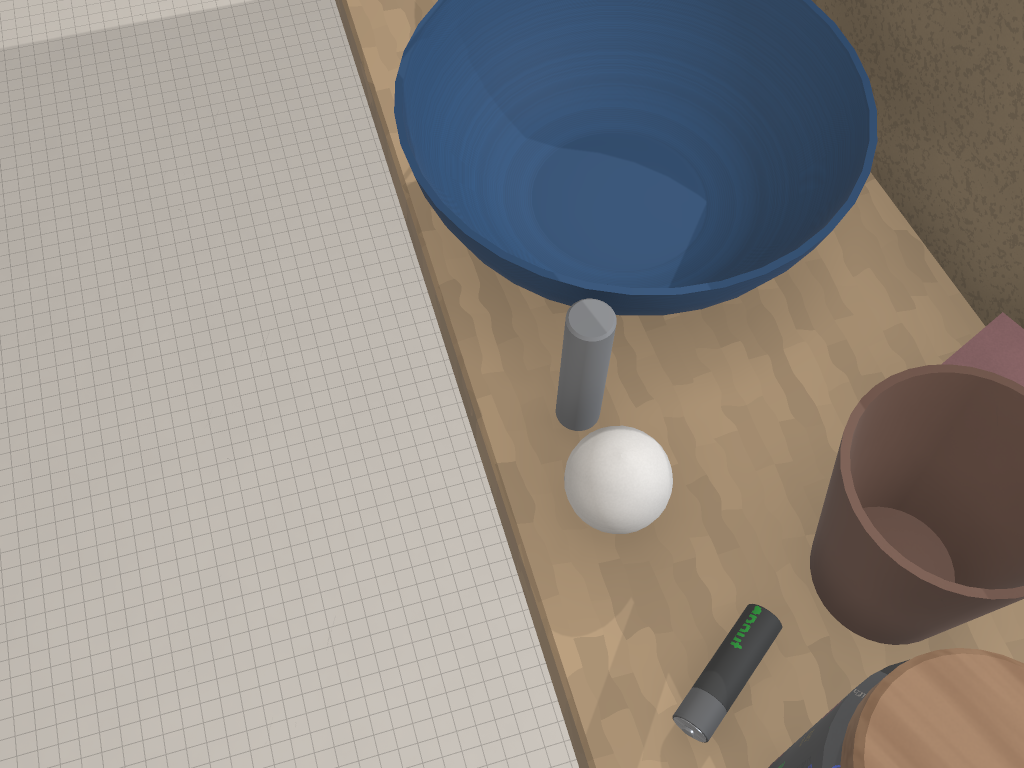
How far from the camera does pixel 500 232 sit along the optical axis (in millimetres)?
476

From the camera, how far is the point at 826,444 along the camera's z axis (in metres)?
0.443

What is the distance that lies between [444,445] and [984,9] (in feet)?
2.878

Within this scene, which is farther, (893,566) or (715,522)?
(715,522)

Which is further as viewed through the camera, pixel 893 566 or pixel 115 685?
pixel 115 685

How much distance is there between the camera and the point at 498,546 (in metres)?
1.169

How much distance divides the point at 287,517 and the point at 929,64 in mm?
879

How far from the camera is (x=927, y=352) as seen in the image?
1.525 ft

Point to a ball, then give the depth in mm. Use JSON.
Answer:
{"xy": [618, 479], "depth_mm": 392}

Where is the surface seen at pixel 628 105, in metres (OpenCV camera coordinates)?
(0.054, -0.129, 0.520)

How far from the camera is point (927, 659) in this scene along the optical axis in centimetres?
27.4

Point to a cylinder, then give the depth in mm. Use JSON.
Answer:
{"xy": [584, 363], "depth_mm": 397}

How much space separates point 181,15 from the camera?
154.6cm

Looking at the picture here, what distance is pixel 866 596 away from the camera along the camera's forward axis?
0.367 meters

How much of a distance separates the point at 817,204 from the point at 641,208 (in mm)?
78

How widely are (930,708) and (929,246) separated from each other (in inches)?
10.76

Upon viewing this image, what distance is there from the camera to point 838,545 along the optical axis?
0.364 meters

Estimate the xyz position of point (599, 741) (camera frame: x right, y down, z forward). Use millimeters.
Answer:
(30, 123, 385)

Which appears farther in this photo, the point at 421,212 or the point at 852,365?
the point at 421,212
